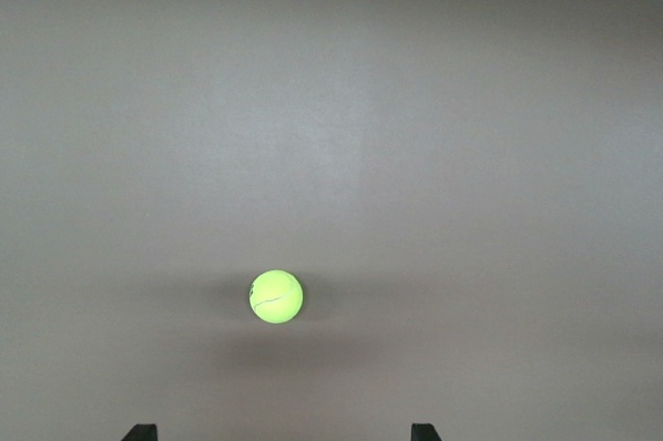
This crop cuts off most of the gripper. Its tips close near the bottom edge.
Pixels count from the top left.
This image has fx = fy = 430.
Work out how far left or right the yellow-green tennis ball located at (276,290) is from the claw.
For the yellow-green tennis ball located at (276,290): 32 mm to the left.

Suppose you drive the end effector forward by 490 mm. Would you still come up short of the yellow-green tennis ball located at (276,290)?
Nope.

